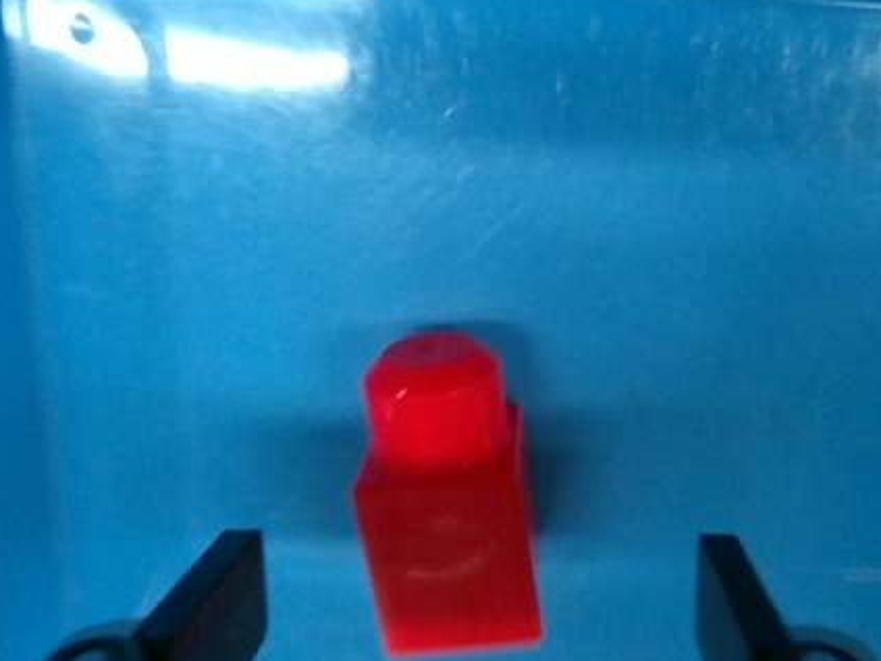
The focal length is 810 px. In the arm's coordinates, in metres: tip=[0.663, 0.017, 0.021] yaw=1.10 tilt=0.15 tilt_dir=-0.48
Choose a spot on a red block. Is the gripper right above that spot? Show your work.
Red block: pixel (449, 501)
Spot straight below the gripper: (479, 587)
Offset right in the image: about -0.004 m
Offset up in the image: about 0.025 m
Image right, in the arm's axes = (cos(yaw), sin(yaw)) = (cos(1.10), sin(1.10)) = (0.454, 0.891)
Image up, in the arm's axes = (-sin(yaw), cos(yaw)) = (-0.891, 0.454)
Move = offset right * image right + offset up * image up = -0.004 * (0.454, 0.891) + 0.025 * (-0.891, 0.454) = (-0.024, 0.008) m
Goal = tip + move = (0.663, 0.017) + (-0.024, 0.008) = (0.639, 0.025) m
Length of the move = sqrt((-0.024)^2 + 0.008^2) = 0.025 m
Lined up (within 0.02 m)? 0.025 >= 0.02, so no
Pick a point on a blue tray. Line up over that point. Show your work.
Blue tray: pixel (794, 298)
Spot straight below the gripper: (479, 587)
Offset right in the image: about 0.068 m
Offset up in the image: about 0.055 m
Image right, in the arm's axes = (cos(yaw), sin(yaw)) = (cos(1.10), sin(1.10)) = (0.454, 0.891)
Image up, in the arm's axes = (-sin(yaw), cos(yaw)) = (-0.891, 0.454)
Move = offset right * image right + offset up * image up = 0.068 * (0.454, 0.891) + 0.055 * (-0.891, 0.454) = (-0.018, 0.086) m
Goal = tip + move = (0.663, 0.017) + (-0.018, 0.086) = (0.645, 0.103) m
Length of the move = sqrt((-0.018)^2 + 0.086^2) = 0.088 m
Lined up to begin with (within 0.02 m)? 0.088 >= 0.02, so no
